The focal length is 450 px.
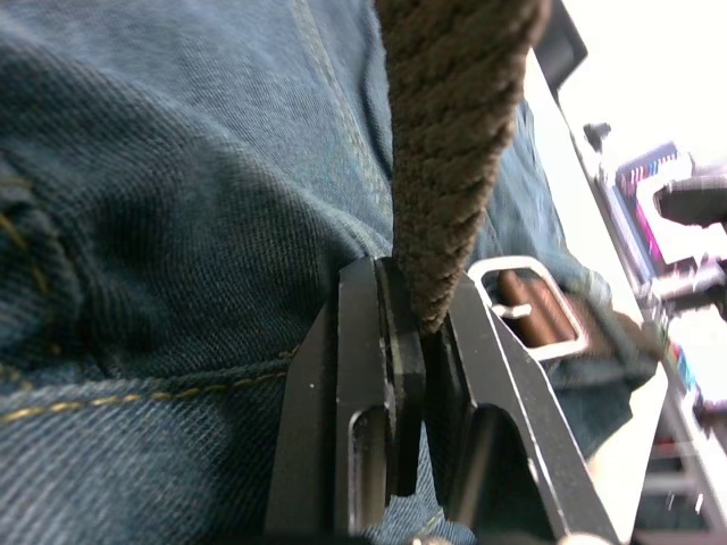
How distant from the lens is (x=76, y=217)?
0.064 meters

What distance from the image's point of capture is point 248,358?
3.27 inches

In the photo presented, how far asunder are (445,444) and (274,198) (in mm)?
54

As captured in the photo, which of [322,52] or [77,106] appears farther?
[322,52]

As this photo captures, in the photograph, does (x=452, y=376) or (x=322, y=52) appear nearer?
(x=452, y=376)

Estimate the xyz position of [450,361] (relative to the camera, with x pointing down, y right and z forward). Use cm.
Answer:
(1.3, 1.3, 6.2)

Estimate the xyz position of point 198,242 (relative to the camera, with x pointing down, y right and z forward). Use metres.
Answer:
(-0.005, -0.028, 0.077)

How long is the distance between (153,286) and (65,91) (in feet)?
0.102

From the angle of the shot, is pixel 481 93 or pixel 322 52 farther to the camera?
pixel 322 52

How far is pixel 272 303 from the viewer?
3.47 inches

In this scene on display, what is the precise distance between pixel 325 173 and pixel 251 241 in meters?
0.046

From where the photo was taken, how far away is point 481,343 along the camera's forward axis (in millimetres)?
65

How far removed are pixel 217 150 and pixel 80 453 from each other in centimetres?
5.1

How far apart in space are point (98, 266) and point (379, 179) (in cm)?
10.0

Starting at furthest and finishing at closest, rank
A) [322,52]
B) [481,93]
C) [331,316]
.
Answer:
[322,52], [331,316], [481,93]

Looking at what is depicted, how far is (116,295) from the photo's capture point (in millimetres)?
67

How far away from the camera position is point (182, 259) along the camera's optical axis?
2.97 inches

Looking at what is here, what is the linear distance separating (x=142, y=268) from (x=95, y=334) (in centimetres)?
1.2

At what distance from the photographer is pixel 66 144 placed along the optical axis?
0.064 meters

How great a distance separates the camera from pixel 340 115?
0.473 feet

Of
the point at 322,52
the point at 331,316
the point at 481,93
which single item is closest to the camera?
the point at 481,93

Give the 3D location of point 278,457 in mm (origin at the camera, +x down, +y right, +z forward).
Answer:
(23, -10, 55)

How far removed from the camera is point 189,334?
0.251 ft
